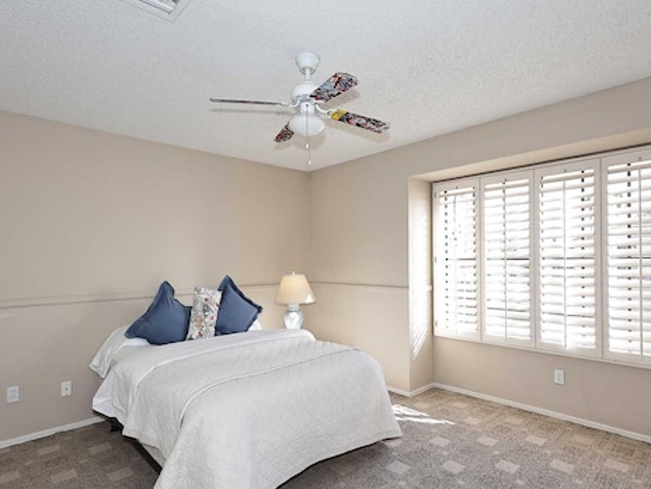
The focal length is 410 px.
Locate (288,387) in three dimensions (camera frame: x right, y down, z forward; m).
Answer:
(-0.23, 0.88, 2.50)

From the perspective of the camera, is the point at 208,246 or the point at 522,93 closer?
the point at 522,93

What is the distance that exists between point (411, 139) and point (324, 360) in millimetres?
2445

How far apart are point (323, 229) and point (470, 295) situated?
1985mm

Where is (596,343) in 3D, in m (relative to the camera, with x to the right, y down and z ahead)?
(2.24, 0.82, 3.48)

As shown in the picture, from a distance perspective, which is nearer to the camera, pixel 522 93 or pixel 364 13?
pixel 364 13

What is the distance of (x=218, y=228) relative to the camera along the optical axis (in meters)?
4.54

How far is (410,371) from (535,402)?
116cm

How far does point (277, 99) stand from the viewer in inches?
122

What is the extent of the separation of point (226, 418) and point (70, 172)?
2.67 meters

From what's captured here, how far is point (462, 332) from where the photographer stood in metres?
4.38

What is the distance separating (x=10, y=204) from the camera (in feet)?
10.4

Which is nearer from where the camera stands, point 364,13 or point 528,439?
point 364,13

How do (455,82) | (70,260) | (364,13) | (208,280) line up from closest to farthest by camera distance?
(364,13) < (455,82) < (70,260) < (208,280)

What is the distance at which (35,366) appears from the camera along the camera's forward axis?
324 cm

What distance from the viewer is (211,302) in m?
3.75

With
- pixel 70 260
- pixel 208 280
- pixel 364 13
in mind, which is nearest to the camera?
pixel 364 13

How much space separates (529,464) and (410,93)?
2.76 m

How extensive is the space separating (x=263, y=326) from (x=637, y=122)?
390cm

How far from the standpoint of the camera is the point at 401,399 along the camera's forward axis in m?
4.22

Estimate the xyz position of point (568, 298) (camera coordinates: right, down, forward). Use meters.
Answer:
(2.10, 0.47, 3.64)

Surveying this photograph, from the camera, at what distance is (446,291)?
4.52 m

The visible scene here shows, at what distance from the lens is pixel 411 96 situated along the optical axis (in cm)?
314
